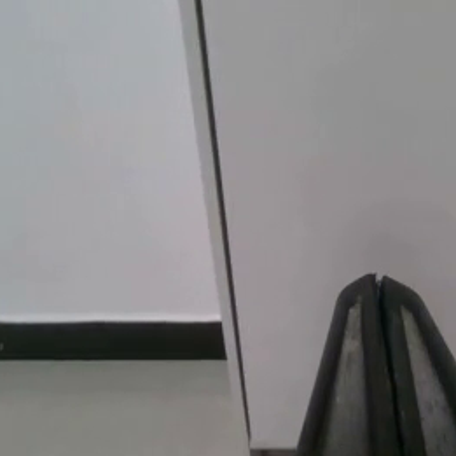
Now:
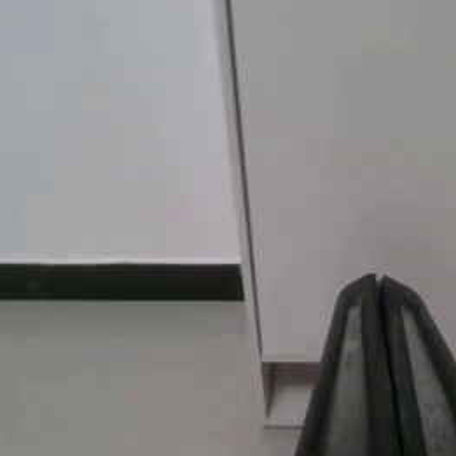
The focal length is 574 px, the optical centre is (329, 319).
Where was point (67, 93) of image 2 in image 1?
[32, 141]
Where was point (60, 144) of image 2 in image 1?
[25, 195]
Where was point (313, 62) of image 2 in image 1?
[306, 123]
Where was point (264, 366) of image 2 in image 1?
[253, 451]
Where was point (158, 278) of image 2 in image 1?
[138, 337]
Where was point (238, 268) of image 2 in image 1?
[220, 323]
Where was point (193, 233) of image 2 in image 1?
[176, 289]
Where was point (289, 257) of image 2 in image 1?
[279, 342]
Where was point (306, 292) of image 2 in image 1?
[300, 379]
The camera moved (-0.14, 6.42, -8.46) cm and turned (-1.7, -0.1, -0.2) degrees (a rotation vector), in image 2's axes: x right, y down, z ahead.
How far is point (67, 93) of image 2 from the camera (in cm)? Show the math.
Match in image 1: (32, 141)
Lens distortion: small
Corrected for the turn = (32, 141) rotated by (1.7, 0.1, 0.2) degrees = (31, 121)
Shift in x = 31 − 67 = -36 px
Pixels from centre = 31 − 329 = -298 px
Depth = (focal length × move right − pixels from centre × move ahead) ÷ shift = (574 × (-0.14) − (-298) × (-8.46)) ÷ (-36) = (-80.36 − 2521.08) ÷ (-36) = -2601.44 ÷ (-36) = 72.3 cm
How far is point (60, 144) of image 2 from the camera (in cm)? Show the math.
Match in image 1: (25, 195)
Lens distortion: small
Corrected for the turn = (25, 195) rotated by (1.7, 0.1, 0.2) degrees = (25, 176)
Shift in x = 25 − 60 = -35 px
Pixels from centre = 25 − 329 = -304 px
Depth = (focal length × move right − pixels from centre × move ahead) ÷ shift = (574 × (-0.14) − (-304) × (-8.46)) ÷ (-35) = (-80.36 − 2571.84) ÷ (-35) = -2652.2 ÷ (-35) = 75.8 cm
